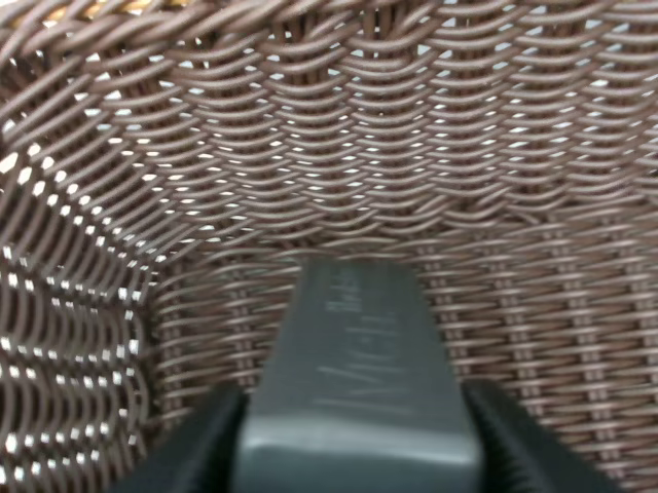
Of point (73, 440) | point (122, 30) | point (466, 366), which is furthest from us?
point (466, 366)

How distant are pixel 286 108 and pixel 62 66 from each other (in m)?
0.055

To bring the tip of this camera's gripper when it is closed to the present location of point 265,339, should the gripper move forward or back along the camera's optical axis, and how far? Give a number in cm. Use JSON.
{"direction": "forward", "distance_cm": 8.0}

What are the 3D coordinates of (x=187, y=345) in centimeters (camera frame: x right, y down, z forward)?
(-4.8, 3.1, 20.6)

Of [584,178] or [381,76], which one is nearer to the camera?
[381,76]

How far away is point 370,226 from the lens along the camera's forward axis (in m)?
0.208

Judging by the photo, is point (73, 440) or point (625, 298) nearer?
point (73, 440)

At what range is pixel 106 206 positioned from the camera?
0.187 meters

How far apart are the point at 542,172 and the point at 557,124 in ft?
0.068

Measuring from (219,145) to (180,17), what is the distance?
0.043 m

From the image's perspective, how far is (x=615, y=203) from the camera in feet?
0.678

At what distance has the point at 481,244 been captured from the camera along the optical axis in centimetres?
20.7

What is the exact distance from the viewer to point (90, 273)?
18.8 cm

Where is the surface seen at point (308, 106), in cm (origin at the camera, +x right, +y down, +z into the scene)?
(-0.7, -3.8, 16.5)

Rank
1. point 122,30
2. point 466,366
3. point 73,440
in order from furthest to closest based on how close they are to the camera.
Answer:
point 466,366 > point 73,440 > point 122,30

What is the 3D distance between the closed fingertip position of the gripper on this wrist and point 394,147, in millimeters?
85

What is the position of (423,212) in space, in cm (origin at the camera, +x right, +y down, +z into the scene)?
(2.9, -1.3, 20.5)

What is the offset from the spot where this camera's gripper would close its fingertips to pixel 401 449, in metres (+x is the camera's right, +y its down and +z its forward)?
(0.006, -0.001, -0.033)

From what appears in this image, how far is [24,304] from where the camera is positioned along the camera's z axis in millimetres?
160

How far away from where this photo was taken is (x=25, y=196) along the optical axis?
0.161 metres

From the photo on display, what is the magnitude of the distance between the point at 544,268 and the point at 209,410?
0.134m

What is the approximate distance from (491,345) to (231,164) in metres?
0.099

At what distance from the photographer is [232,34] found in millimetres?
145

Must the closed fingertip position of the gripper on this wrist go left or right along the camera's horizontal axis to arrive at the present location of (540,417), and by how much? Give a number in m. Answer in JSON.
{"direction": "right", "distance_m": 0.030}

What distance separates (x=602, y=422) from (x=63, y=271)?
16.5 cm

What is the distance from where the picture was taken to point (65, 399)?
0.169 m

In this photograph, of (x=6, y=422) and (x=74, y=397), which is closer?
(x=6, y=422)
